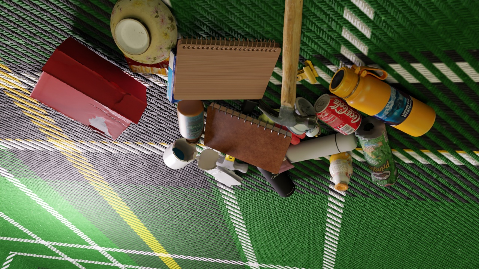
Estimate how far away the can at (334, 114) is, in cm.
80.5
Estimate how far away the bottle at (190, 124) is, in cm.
92.1
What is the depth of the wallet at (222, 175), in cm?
113.7
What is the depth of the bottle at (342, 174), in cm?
94.5
